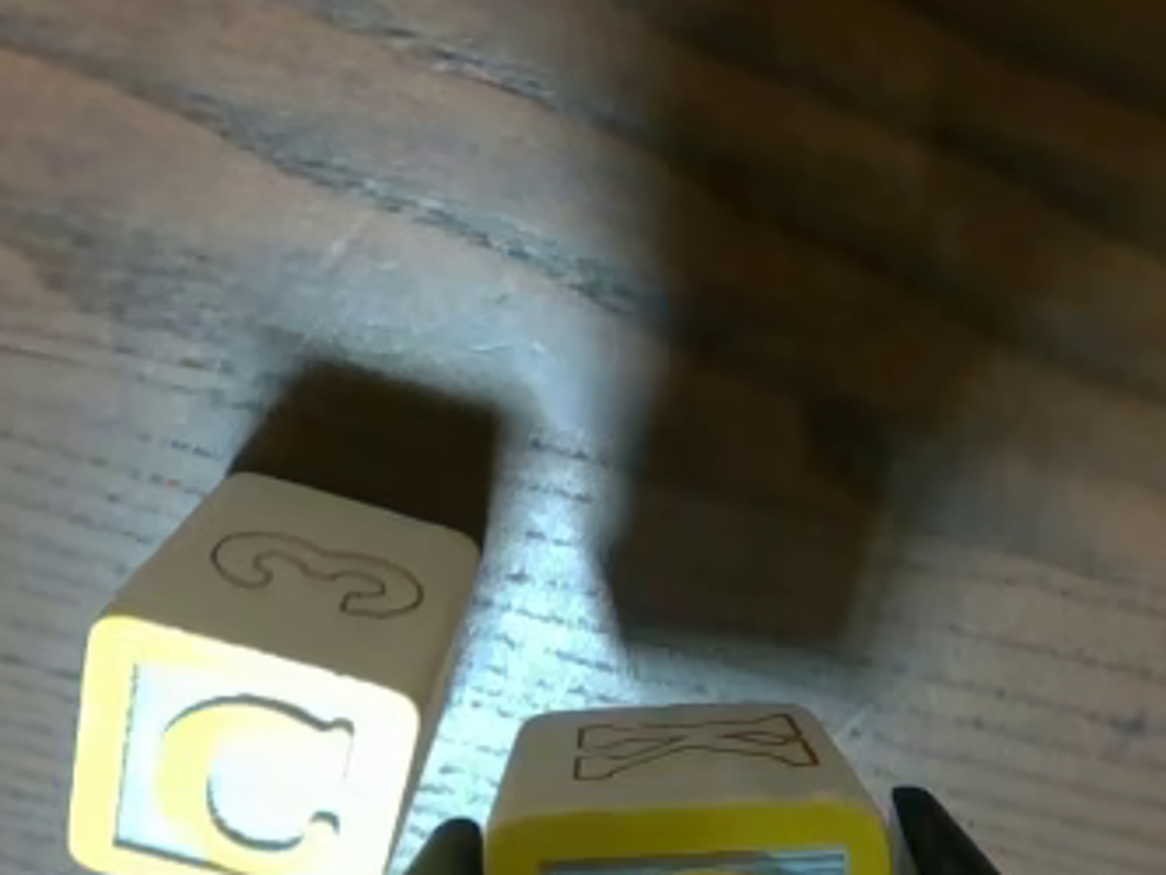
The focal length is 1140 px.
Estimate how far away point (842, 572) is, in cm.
12.5
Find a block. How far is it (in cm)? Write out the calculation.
Pixel: (267, 649)
Edge pixels: (89, 651), (429, 736)
Span in pixels = √((429 − 89)² + (736 − 651)²) = 350 px
True span ≈ 3.0 cm
Depth = focal length × true span ÷ span in pixels = 1140 × 3.0 ÷ 350 = 9.8 cm
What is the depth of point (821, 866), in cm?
8.2
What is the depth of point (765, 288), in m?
0.113
